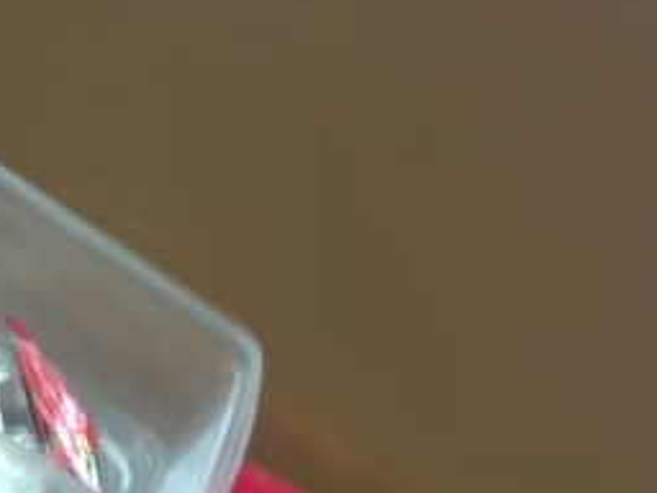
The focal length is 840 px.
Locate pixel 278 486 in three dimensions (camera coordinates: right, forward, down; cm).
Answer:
(-3.2, 51.7, 15.1)

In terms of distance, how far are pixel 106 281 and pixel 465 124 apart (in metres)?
0.260

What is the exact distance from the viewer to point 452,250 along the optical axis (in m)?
0.595

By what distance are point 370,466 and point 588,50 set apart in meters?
0.324

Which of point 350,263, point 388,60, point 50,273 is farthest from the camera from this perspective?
point 350,263

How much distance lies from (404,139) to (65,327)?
0.256 meters

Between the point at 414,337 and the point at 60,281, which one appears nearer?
the point at 60,281

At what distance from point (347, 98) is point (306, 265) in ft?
0.395

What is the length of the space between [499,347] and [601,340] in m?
0.068

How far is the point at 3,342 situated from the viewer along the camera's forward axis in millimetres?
460

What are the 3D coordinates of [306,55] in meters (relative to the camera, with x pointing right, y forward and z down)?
(-0.016, 0.558, -0.124)

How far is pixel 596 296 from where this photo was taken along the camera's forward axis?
59.9 cm

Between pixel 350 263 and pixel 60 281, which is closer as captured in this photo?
pixel 60 281

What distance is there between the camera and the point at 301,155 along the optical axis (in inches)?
22.80

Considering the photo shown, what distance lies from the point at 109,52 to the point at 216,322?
232mm

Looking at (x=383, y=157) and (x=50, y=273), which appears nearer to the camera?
(x=50, y=273)

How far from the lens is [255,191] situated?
58.9 cm

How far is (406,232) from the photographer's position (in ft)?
1.943

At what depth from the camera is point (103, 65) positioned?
0.566 metres

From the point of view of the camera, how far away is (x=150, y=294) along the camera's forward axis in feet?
1.440

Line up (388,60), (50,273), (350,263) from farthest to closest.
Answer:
(350,263) > (388,60) > (50,273)

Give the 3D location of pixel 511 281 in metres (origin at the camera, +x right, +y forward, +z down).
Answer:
(0.123, 0.599, 0.025)

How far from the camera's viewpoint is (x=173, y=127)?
1.893ft
